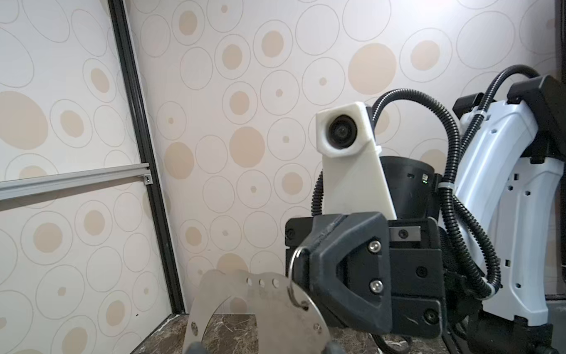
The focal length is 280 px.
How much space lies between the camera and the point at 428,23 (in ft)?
2.164

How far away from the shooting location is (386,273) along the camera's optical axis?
0.545 ft

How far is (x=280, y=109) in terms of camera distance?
746mm

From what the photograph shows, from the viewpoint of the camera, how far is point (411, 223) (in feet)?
0.620

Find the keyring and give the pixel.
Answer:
(294, 256)

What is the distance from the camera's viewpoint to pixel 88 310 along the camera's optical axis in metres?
0.591

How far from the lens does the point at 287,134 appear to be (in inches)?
29.54

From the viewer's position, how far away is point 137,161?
2.678 ft

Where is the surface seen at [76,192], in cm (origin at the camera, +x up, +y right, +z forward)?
(-3.5, -48.1, 60.9)

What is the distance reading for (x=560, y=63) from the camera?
61.7 cm

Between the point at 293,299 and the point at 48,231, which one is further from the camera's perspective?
the point at 48,231

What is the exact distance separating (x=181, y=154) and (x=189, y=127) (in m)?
0.080

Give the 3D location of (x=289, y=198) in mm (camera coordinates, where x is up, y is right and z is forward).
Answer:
(-57, 13, 766)

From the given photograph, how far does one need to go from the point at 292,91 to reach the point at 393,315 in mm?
637

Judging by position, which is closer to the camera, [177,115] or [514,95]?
[514,95]

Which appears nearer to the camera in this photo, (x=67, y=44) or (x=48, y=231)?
(x=48, y=231)

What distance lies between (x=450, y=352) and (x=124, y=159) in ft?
2.876

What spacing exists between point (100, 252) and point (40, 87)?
36.6 centimetres
